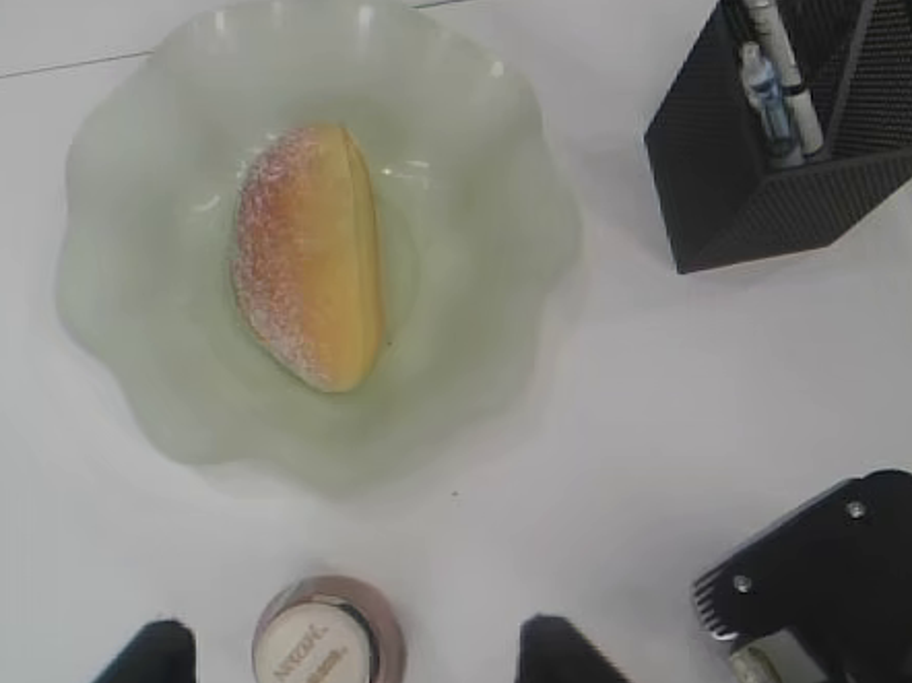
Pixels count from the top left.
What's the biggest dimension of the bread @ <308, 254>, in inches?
That's around 4.5 in.
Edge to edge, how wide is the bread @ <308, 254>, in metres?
About 0.063 m.
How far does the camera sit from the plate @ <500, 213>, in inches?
It's 17.6 in away.
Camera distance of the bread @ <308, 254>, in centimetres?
Estimated at 41.2 cm.
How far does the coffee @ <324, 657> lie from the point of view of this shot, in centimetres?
28.0 cm from the camera.
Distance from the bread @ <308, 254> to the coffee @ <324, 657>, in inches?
Roughly 7.4 in in a straight line.
